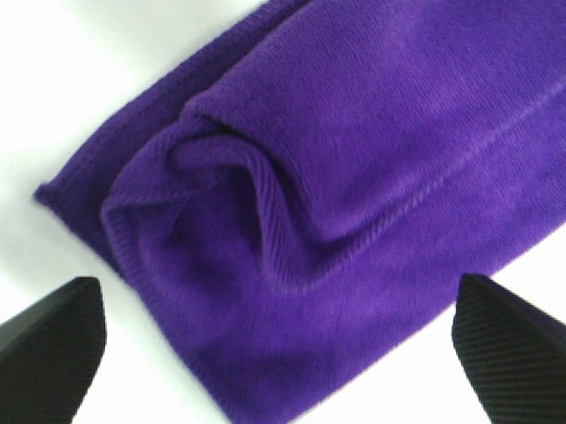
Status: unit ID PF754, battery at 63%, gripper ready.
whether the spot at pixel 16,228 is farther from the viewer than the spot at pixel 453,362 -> no
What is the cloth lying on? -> A white surface.
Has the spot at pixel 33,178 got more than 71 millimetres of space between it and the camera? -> yes
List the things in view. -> A purple cloth, a white surface and two dark gripper fingertips.
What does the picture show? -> A close, slightly blurry view of a folded and rumpled purple cloth on a white surface, with dark gripper fingers at the lower corners.
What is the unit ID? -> The unit ID is PF754.
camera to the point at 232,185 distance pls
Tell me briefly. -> About 176 millimetres from the camera.
